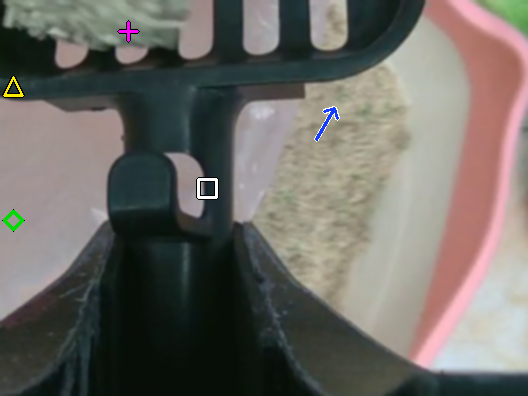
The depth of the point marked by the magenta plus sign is 0.145m.
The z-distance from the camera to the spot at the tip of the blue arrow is 0.536m.
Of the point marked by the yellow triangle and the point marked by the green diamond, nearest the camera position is the point marked by the yellow triangle.
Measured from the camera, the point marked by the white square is 0.133m away.
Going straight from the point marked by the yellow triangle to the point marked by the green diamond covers 0.058m.
